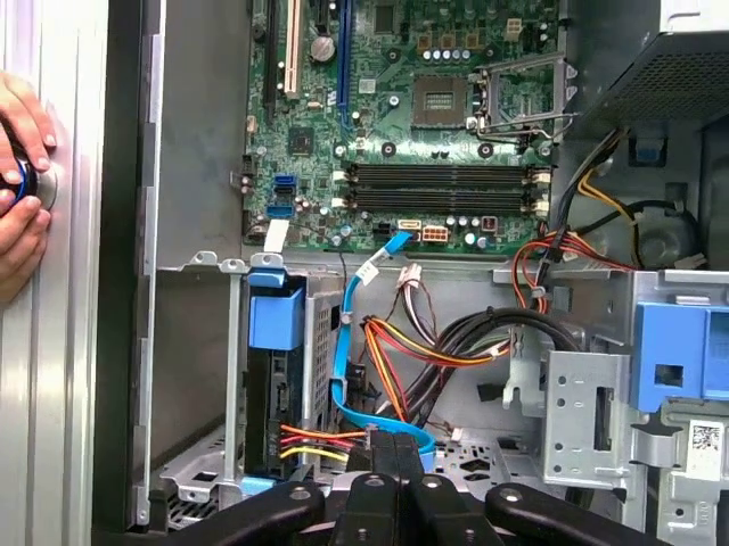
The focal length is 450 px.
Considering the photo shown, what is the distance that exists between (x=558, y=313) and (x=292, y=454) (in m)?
0.201

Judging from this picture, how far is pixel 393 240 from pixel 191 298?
0.473ft

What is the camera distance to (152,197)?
0.737 ft

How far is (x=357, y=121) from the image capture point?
35.4cm

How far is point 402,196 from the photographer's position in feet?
1.147

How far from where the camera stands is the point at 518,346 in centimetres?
30.2

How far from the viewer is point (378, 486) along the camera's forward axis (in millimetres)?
110

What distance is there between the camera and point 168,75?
27.0 centimetres

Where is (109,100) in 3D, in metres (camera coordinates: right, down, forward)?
(-0.126, -0.088, 0.220)

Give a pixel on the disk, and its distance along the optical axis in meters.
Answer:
[276, 342], 0.226 meters

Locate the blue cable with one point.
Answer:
[343, 344]

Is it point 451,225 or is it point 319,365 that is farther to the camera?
point 451,225

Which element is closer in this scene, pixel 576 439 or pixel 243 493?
pixel 576 439

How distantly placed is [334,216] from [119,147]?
17.3 centimetres

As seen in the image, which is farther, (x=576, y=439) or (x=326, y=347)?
(x=326, y=347)

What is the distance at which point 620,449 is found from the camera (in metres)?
0.197

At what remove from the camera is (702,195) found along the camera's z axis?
1.086 ft

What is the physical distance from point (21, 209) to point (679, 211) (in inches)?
21.02

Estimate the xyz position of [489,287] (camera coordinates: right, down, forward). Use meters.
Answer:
(0.099, 0.007, 0.357)
